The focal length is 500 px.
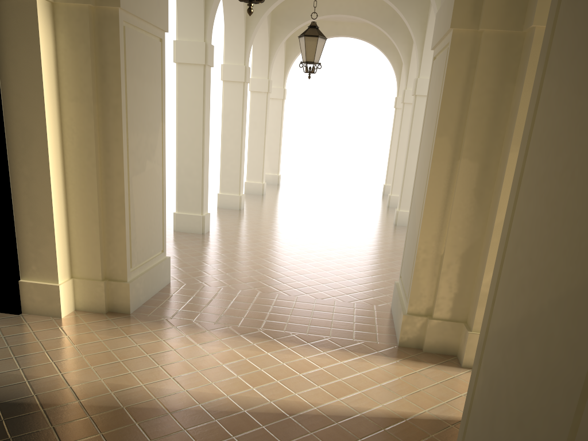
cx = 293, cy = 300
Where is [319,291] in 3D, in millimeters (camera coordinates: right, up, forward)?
(415, 142, 8160)

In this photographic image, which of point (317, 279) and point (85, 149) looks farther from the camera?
point (317, 279)

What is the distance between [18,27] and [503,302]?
18.5 feet

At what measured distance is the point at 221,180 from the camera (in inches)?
591

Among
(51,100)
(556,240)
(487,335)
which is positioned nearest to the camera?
(556,240)

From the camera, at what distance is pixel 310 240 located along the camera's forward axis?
1181cm

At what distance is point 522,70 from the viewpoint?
16.4ft

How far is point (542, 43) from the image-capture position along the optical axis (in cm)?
246

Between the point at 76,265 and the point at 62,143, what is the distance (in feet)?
4.86

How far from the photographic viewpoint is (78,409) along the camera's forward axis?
4.42m

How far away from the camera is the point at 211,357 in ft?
18.4

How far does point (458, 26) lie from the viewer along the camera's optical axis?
515cm

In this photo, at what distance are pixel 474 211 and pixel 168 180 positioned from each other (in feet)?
57.2

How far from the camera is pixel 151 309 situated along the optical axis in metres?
6.85

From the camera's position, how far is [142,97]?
637 centimetres

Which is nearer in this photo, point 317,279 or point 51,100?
point 51,100

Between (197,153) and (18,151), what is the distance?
5611 mm

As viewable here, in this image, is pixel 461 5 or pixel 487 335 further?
pixel 461 5

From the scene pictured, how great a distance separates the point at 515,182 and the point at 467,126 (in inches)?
122

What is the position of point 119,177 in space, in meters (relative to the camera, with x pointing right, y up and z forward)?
(-2.13, 1.50, 6.11)

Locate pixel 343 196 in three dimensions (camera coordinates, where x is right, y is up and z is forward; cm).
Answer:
(198, 419, 2026)

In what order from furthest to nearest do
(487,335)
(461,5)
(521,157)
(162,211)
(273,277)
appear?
(273,277), (162,211), (461,5), (487,335), (521,157)

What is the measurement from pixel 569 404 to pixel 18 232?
6191mm
